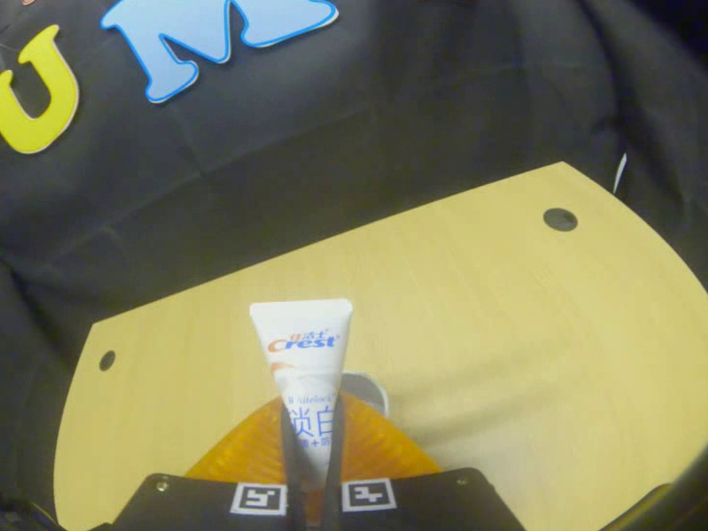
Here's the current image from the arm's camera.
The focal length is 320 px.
Q: Could you estimate how far the spot at pixel (x=154, y=211) is from the camera?
A: Its depth is about 51.3 centimetres.
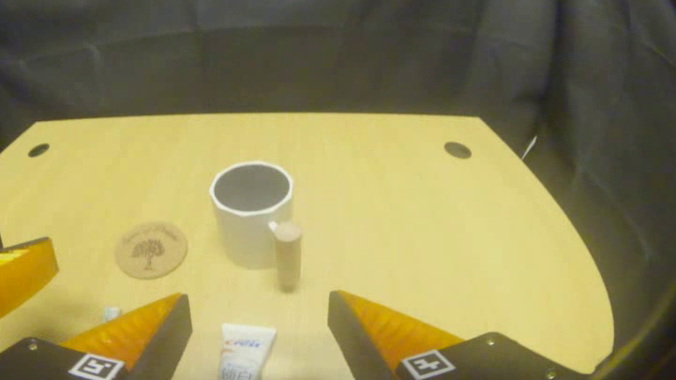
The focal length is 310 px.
Q: Could you estimate how far the spot at pixel (x=433, y=98) is from the camera?
A: Its depth is about 70.9 centimetres.
